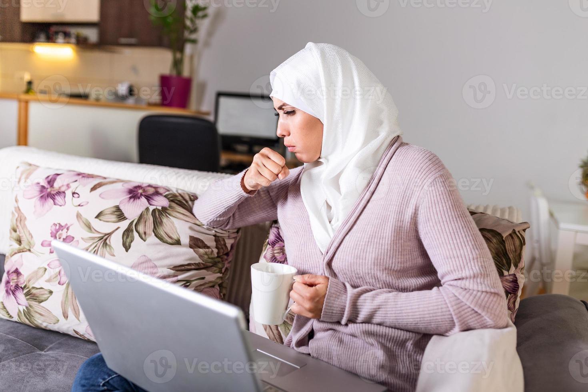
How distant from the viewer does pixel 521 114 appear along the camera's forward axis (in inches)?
130

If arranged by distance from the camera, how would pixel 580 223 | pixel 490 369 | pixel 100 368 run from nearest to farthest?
pixel 490 369
pixel 100 368
pixel 580 223

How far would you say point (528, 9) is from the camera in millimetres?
3234

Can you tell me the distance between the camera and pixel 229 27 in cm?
449

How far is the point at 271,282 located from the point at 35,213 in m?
0.83

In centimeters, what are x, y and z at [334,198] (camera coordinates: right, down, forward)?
(9, 0, 118)

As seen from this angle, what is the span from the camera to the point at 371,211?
1.12 m

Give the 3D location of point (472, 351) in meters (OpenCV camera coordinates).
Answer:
(0.30, 0.26, 0.90)

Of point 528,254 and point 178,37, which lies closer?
point 528,254

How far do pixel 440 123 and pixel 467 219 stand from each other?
2693 mm

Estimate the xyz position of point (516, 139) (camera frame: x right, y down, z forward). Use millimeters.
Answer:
(1378, -354, 3342)

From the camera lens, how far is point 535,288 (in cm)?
260

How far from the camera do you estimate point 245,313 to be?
1.60m

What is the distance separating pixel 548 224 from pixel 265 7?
285cm

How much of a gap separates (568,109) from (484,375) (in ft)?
9.14

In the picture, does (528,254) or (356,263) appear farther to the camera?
(528,254)

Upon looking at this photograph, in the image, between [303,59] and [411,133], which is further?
[411,133]

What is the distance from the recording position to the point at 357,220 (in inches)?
44.5

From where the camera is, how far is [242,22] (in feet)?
14.5

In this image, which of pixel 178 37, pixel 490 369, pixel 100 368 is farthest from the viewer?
pixel 178 37

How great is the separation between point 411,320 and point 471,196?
270cm

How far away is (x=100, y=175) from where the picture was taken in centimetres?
173

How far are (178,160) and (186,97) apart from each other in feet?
5.42
